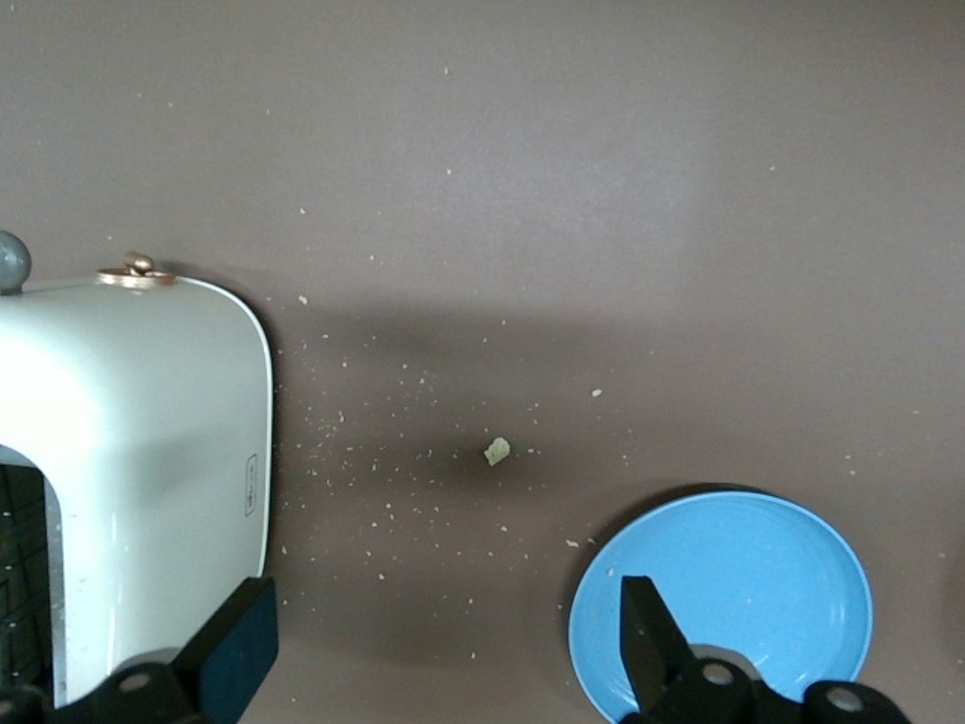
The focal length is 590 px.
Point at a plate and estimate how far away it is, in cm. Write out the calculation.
Pixel: (756, 576)
Endpoints: (571, 617), (867, 583)
Size in pixels = √((867 - 571)² + (617 - 583)²) = 298 px
True size ≈ 19.4 cm
Distance from the camera = focal length · true size / size in pixels = 590 · 19.4 / 298 = 38.4 cm
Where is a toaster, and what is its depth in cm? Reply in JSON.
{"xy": [136, 368], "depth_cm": 24.5}
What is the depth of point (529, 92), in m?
0.343
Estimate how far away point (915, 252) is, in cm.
35.6
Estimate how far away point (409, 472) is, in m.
0.394
